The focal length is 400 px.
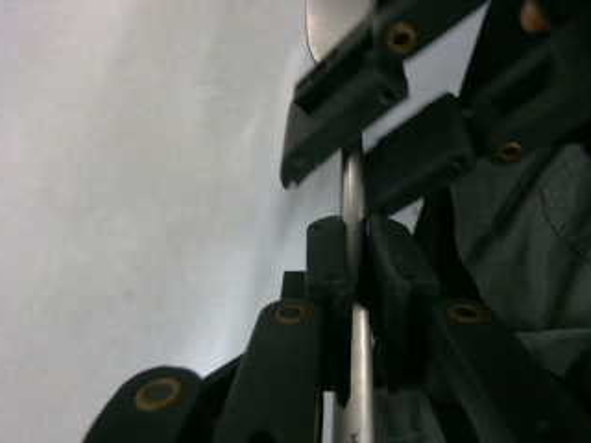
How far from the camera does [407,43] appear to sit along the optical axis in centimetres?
9.1

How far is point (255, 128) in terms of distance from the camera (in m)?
0.14

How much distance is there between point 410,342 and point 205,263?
0.09 m

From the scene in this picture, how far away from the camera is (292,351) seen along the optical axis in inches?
2.26

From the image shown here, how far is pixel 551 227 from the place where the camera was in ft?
0.74

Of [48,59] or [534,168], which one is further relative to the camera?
[534,168]

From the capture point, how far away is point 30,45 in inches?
5.03

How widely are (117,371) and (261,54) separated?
0.12 metres

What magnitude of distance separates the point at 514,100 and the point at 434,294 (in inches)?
2.07

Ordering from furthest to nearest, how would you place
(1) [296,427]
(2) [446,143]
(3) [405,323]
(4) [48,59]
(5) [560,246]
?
(5) [560,246]
(4) [48,59]
(2) [446,143]
(3) [405,323]
(1) [296,427]

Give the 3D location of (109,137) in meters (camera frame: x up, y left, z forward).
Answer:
(0.027, 0.059, 0.133)

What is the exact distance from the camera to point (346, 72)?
88mm

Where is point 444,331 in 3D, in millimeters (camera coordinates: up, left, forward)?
(-17, -23, 60)

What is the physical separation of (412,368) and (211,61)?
0.387ft

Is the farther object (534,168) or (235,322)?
(534,168)

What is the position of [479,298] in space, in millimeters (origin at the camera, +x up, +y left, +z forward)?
(-44, -106, 225)

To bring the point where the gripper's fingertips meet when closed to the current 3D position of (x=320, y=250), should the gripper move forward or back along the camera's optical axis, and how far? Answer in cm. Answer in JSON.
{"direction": "back", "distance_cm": 3.0}

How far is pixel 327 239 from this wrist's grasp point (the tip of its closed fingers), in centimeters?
2.8

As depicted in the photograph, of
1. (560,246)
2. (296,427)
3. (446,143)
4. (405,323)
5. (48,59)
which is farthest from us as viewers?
(560,246)

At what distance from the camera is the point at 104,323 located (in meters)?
0.13

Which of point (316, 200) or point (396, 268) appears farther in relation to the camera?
point (316, 200)

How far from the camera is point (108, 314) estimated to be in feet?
0.43

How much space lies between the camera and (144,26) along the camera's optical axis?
135mm

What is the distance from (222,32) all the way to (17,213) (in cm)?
8.8

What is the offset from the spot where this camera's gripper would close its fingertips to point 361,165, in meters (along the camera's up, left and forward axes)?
(0.022, 0.000, -0.008)

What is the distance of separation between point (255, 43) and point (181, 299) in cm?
9.3

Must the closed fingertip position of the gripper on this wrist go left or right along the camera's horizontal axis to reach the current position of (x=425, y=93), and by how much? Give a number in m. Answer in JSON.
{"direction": "right", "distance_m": 0.035}
